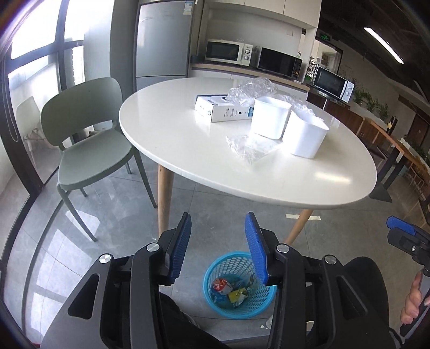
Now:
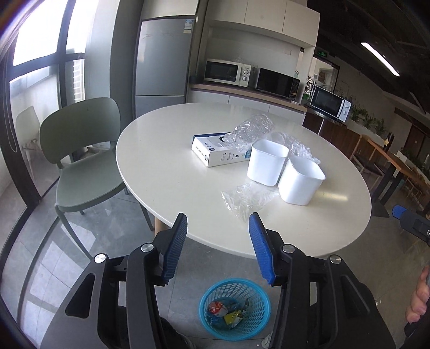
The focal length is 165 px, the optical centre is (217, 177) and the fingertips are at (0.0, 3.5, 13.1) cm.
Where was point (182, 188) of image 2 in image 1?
[185, 138]
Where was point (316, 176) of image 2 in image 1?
[320, 125]
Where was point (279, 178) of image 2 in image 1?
[283, 132]
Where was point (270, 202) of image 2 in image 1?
[275, 151]
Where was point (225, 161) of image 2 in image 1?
[228, 117]
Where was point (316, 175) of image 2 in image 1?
[320, 126]
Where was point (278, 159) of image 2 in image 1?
[281, 110]
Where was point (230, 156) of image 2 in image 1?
[233, 112]
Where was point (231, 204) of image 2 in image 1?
[236, 148]
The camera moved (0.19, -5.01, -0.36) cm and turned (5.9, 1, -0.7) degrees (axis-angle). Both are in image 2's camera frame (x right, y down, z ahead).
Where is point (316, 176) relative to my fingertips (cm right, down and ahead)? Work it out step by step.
In image 1: (320, 125)
Lens distortion: too large to triangulate
Depth by eye: about 22.3 cm
Right of the camera: about 15.3 cm
Down from the camera: about -0.1 cm
From the fingertips = (right, down, depth) - fingertips = (15.3, -0.1, 22.3) - (0.0, 3.5, 13.1) = (15.3, -3.6, 9.2) cm
Between the fingers? no
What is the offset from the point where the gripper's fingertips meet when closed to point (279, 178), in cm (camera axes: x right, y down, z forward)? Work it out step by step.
In image 1: (283, 132)
Lens distortion: too large to triangulate
Depth by eye: about 26.4 cm
Right of the camera: about 10.5 cm
Down from the camera: about 0.3 cm
From the fingertips = (right, down, depth) - fingertips = (10.5, 0.3, 26.4) - (0.0, 3.5, 13.1) = (10.5, -3.2, 13.3) cm
Between the fingers? no
